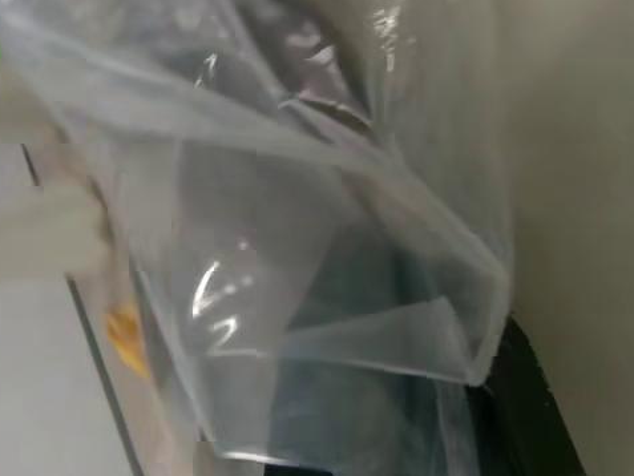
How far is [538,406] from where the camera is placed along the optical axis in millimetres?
67

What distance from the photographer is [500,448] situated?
0.214 feet

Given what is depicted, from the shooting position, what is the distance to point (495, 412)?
2.64 inches

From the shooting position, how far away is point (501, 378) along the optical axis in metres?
0.069

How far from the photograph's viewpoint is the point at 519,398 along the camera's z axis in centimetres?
6.7

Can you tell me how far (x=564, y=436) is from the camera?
6.7 centimetres
